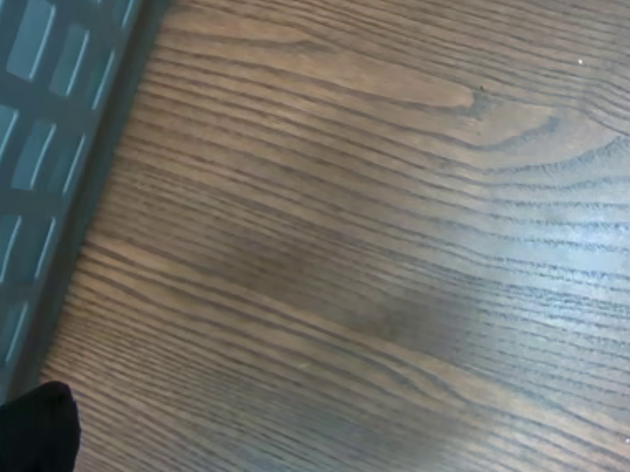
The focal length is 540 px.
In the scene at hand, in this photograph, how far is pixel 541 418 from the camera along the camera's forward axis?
23.4 cm

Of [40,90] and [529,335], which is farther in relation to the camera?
[529,335]

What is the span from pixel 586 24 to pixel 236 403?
24.0 centimetres

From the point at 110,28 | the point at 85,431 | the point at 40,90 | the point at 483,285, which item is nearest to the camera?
the point at 40,90

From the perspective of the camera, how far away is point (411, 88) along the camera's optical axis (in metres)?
0.25

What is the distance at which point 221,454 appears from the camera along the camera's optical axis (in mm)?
258

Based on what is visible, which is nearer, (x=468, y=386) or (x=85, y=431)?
(x=468, y=386)

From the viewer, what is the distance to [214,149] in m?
0.26

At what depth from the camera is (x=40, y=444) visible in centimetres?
8.7

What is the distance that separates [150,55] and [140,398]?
16.8 cm

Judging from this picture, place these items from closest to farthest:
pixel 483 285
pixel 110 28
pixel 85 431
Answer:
1. pixel 110 28
2. pixel 483 285
3. pixel 85 431

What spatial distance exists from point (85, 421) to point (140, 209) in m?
0.11

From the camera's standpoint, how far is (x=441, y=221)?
0.802ft

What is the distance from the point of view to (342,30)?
25.6 centimetres

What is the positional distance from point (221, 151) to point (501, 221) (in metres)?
0.14

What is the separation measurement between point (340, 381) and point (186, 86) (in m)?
0.16

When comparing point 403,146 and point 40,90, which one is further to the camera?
point 403,146

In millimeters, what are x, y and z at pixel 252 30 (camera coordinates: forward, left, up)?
(263, 30, 101)

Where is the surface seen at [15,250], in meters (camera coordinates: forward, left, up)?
(0.208, 0.111, -0.005)

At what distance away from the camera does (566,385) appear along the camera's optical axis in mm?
233

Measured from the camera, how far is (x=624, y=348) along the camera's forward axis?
0.751 feet

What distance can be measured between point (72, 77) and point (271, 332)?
0.14m

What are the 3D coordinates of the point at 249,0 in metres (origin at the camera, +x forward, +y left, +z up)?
(0.264, 0.032, 0.116)
